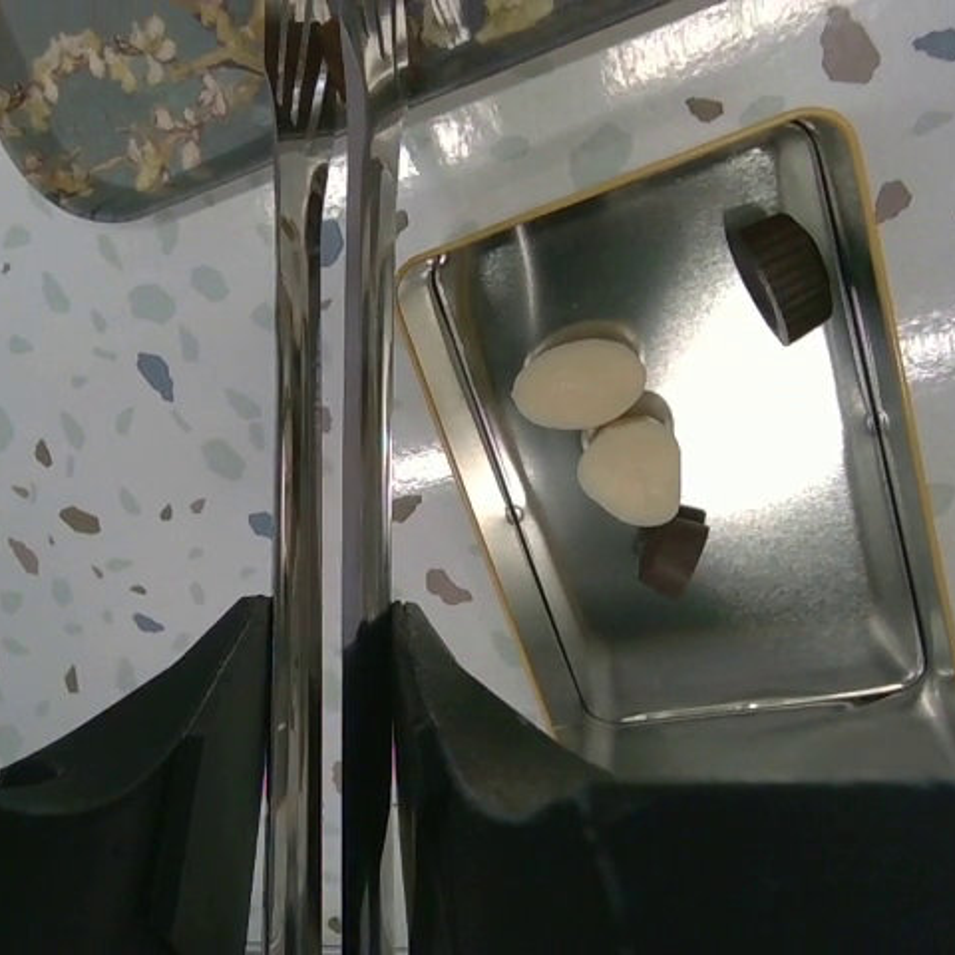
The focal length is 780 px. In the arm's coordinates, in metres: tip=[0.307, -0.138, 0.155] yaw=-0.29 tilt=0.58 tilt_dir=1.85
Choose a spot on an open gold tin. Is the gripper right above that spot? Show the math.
Open gold tin: pixel (898, 498)
Spot straight below the gripper: (476, 423)
Gap right in the picture ≈ 0.132 m
Gap up in the picture ≈ -0.012 m
Picture right, in the arm's axes = (cos(yaw), sin(yaw)) = (cos(-0.29), sin(-0.29)) = (0.958, -0.286)
Picture up, in the arm's axes = (-sin(yaw), cos(yaw)) = (0.286, 0.958)
Move = gap right × picture right + gap up × picture up = 0.132 × (0.958, -0.286) + (-0.012) × (0.286, 0.958) = (0.123, -0.049) m
Goal = tip + move = (0.307, -0.138) + (0.123, -0.049) = (0.430, -0.187) m
Length of the move = √(0.123² + (-0.049)²) = 0.132 m
Lined up (within 0.02 m)? 0.132 ≥ 0.02, so no
